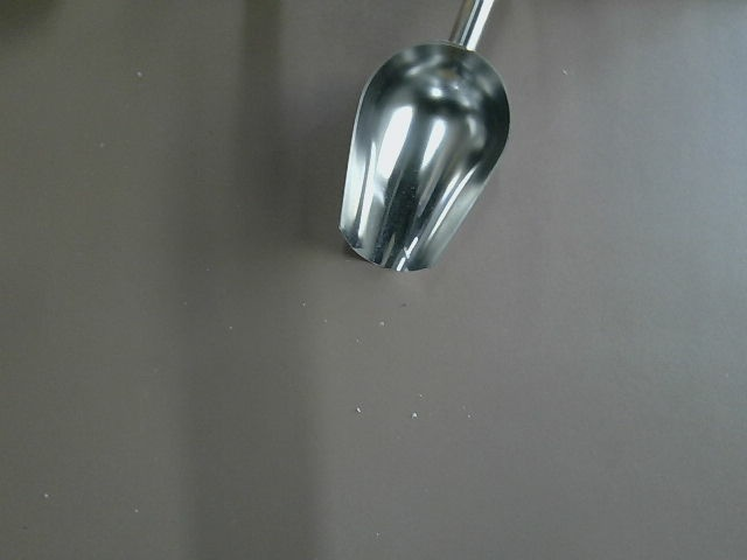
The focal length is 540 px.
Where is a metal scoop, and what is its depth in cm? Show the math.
Position in the image: (432, 121)
Edge pixels: (402, 269), (450, 35)
Apparent size = √((450 - 402)² + (269 - 35)²) = 239 px
True size ≈ 15.2 cm
Depth = focal length · true size / apparent size = 540 · 15.2 / 239 = 34.3 cm
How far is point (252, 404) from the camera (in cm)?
38.0
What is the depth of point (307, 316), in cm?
38.0
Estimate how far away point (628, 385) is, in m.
0.38
